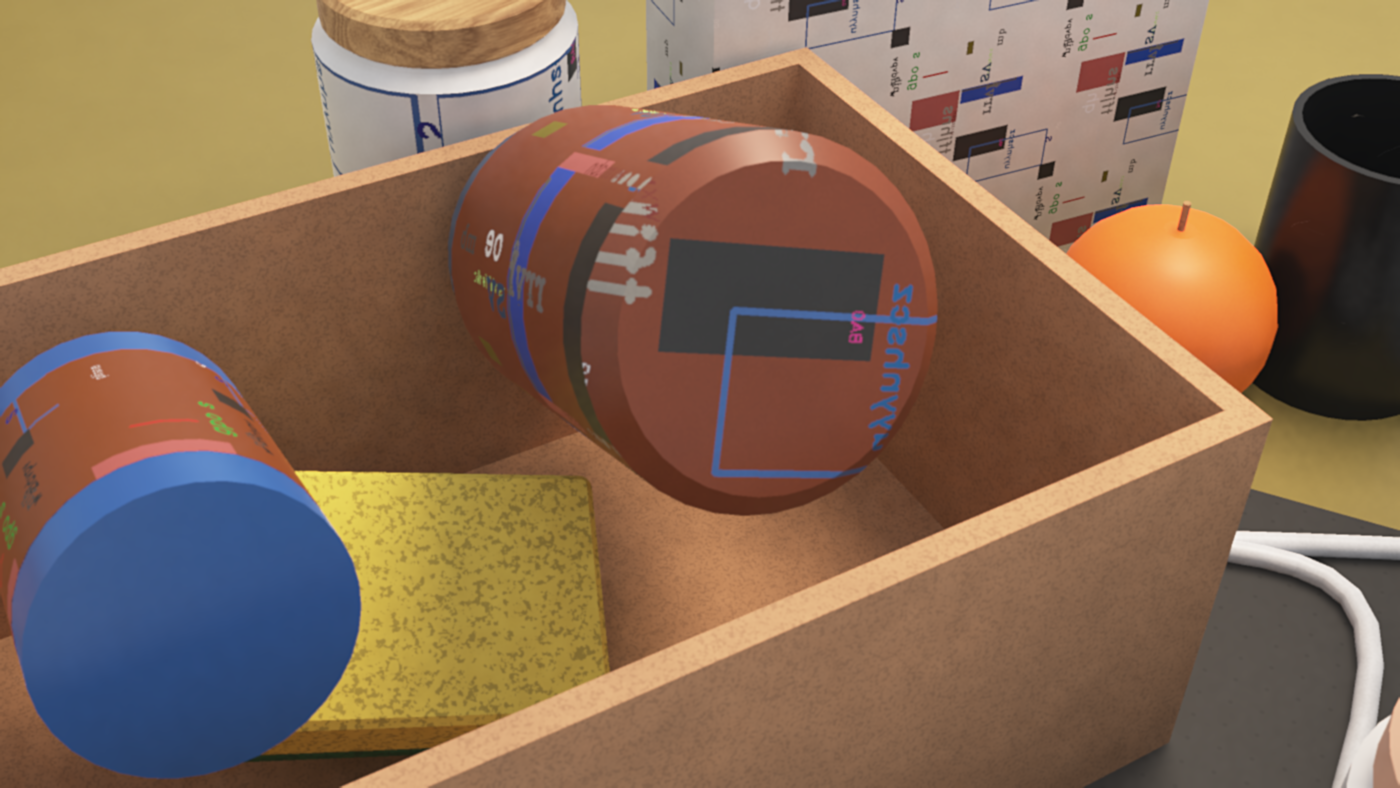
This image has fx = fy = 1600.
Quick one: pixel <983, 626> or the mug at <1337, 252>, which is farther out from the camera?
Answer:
the mug at <1337, 252>
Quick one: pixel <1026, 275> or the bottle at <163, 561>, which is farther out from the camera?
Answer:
pixel <1026, 275>
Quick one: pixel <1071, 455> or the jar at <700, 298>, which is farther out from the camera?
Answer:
pixel <1071, 455>
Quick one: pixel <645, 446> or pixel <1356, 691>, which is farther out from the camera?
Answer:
pixel <1356, 691>
